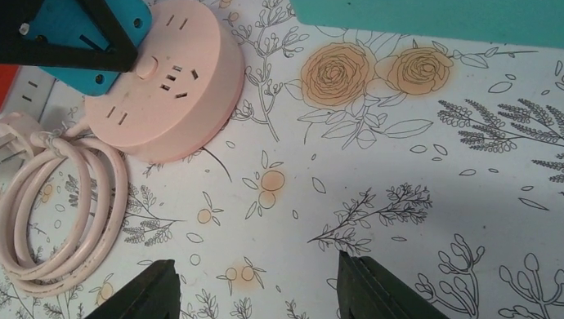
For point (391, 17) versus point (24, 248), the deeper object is point (24, 248).
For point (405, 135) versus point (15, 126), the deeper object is point (15, 126).
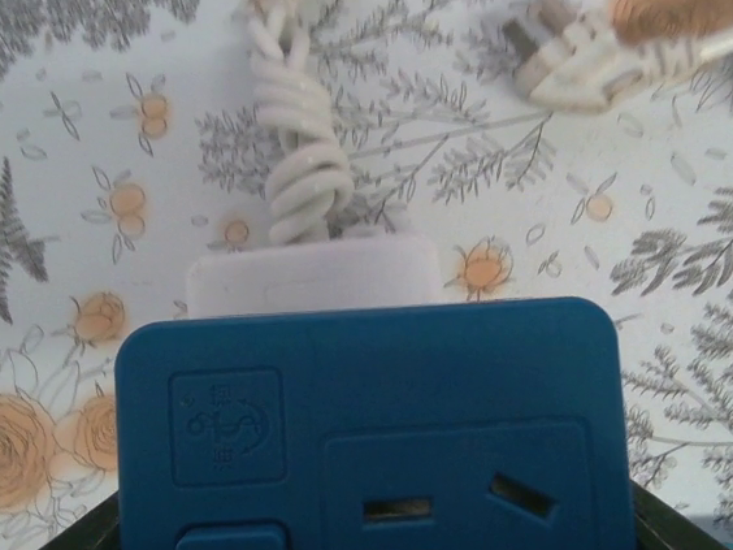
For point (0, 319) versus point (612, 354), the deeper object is point (0, 319).
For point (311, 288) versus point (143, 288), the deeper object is point (143, 288).
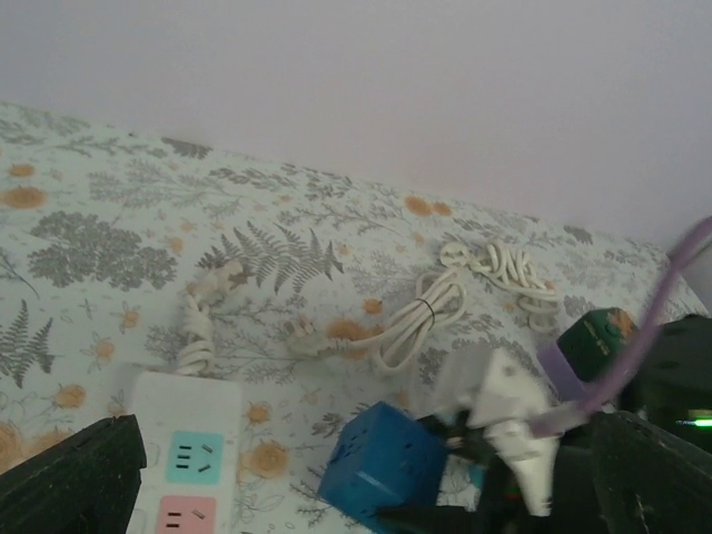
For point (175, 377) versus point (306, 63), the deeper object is point (306, 63).
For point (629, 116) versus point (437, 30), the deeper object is point (629, 116).
